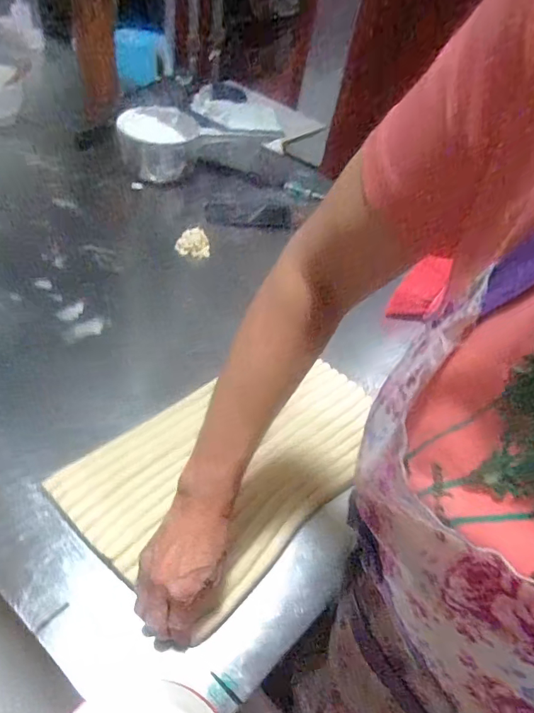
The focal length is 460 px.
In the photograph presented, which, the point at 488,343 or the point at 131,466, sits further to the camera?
the point at 131,466

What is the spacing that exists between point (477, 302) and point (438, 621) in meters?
0.153

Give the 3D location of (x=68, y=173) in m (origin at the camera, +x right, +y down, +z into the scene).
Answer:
(-0.406, -0.331, 1.019)

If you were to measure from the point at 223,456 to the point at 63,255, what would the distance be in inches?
24.52

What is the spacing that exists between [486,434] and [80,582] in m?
0.402

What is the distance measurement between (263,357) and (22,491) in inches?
12.77

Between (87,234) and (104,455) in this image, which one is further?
(87,234)

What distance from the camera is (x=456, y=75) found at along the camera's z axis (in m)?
0.294

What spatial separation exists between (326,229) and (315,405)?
325 mm

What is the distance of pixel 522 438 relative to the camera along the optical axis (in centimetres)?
20.9

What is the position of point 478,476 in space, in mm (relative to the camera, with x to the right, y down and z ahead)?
(98, 61, 221)

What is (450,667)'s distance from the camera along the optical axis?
206 mm

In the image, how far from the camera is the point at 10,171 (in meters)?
1.308

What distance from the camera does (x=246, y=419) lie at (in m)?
0.379

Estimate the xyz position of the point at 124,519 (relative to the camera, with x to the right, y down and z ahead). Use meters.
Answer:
(-0.157, 0.181, 0.458)

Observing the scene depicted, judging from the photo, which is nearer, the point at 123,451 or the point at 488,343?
the point at 488,343

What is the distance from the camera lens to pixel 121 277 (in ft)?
2.795

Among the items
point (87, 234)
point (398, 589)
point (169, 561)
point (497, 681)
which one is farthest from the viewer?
point (87, 234)

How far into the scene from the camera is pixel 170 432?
22.15 inches

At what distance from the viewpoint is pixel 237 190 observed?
112.6 centimetres

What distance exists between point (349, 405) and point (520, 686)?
48.2 centimetres

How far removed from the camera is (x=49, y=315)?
2.394ft

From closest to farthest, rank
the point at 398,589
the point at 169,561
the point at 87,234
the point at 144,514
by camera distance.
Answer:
the point at 398,589, the point at 169,561, the point at 144,514, the point at 87,234
